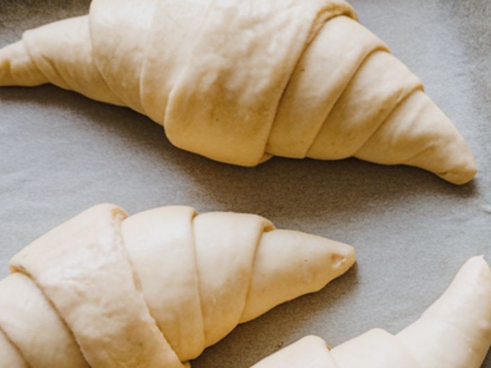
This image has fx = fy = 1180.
Input: How far back from the lens is the raw croissant near (243,76), in metres? Roughly is fine. Tell me briefly.
Output: It's 0.35m away.
